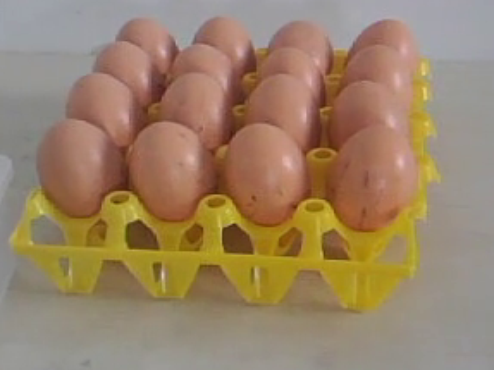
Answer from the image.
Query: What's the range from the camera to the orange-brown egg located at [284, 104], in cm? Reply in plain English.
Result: The orange-brown egg located at [284, 104] lies at roughly 44.4 cm from the camera.
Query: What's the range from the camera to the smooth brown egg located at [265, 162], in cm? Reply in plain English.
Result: The smooth brown egg located at [265, 162] lies at roughly 41.7 cm from the camera.
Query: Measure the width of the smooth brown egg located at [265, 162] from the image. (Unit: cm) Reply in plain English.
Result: The span of the smooth brown egg located at [265, 162] from edge to edge is 4.3 cm.
